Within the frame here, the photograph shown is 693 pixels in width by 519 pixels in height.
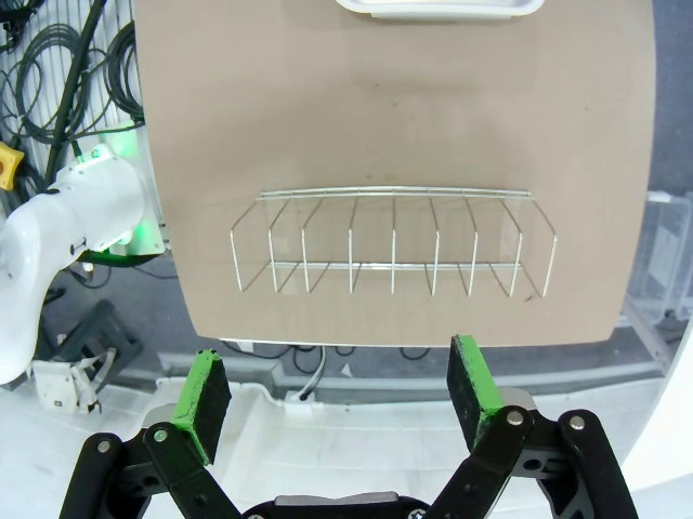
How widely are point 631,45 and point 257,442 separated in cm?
173.6

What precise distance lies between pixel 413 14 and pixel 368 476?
4.947 ft

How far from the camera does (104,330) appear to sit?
184.7 cm

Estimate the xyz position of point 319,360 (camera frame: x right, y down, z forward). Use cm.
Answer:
(-13.8, 42.2, 172.0)

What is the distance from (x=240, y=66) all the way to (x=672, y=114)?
1466 millimetres

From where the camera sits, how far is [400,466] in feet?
4.622

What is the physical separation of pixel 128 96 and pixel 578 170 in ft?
2.135

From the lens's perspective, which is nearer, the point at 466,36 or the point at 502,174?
the point at 466,36

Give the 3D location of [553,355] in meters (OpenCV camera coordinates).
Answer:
(0.896, 0.394, 1.551)

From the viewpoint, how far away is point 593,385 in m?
1.561

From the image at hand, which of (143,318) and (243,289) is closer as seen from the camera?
(243,289)

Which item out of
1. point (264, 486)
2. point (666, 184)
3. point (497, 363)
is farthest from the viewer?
point (497, 363)

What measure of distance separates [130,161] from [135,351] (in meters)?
1.665

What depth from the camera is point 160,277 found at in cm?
173.6

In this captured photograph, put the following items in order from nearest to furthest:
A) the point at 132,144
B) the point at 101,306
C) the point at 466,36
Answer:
the point at 466,36 → the point at 132,144 → the point at 101,306

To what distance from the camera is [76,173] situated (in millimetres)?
501

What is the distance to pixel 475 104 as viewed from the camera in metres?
0.364

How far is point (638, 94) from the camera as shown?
32.1 centimetres

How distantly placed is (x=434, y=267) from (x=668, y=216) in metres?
1.324

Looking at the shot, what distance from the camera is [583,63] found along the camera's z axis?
0.323m

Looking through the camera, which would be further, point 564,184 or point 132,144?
point 132,144

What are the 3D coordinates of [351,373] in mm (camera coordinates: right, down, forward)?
(2, 484, 1729)

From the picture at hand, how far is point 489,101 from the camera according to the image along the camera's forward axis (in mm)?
361
